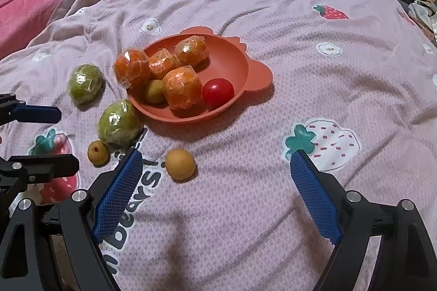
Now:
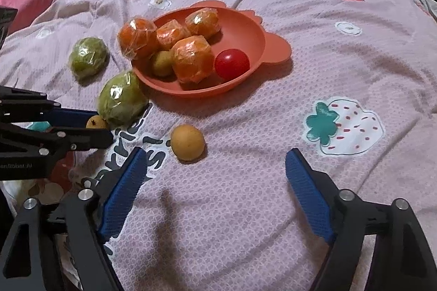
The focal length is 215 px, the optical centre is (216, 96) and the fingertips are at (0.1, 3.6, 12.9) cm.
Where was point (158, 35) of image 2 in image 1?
[151, 64]
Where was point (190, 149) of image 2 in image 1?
[182, 170]
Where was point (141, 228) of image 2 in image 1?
[142, 240]
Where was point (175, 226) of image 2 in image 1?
[172, 237]
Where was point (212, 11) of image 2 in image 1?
[200, 39]
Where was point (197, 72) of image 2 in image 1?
[186, 101]
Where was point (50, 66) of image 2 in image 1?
[49, 90]
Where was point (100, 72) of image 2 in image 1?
[97, 97]
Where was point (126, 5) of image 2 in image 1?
[118, 31]
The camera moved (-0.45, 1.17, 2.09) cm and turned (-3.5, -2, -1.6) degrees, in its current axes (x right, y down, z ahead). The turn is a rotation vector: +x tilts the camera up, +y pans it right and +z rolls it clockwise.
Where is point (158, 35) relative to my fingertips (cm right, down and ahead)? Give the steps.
Same point in image 1: (151, 64)
Lens distortion: too large to triangulate
Depth by eye ~ 21.0 cm
Right of the camera ~ -5.9 cm
Down from the camera ~ -6.2 cm
Offset = (right, down, depth) - fingertips = (-5.9, -6.2, 21.0) - (0.1, 3.6, 12.9) = (-6.0, -9.8, 8.1) cm
Between the fingers? no
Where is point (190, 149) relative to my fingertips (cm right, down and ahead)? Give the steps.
Same point in image 1: (182, 170)
Lens distortion: small
Without the rotation = (182, 170) rotated by (3.5, 2, 1.6) degrees = (188, 154)
Shift in y = 154 - 149 = 5 px, too small to triangulate
Depth by eye ~ 14.7 cm
Right of the camera = (x - centre x) * depth / focal length = (190 - 216) * 14.7 / 215 = -1.8 cm
Down from the camera = (y - centre y) * depth / focal length = (149 - 96) * 14.7 / 215 = 3.6 cm
Offset = (right, down, depth) - fingertips = (-1.8, 3.6, 14.7) - (0.1, 3.6, 12.9) = (-1.9, 0.0, 1.8) cm
Between the fingers? no
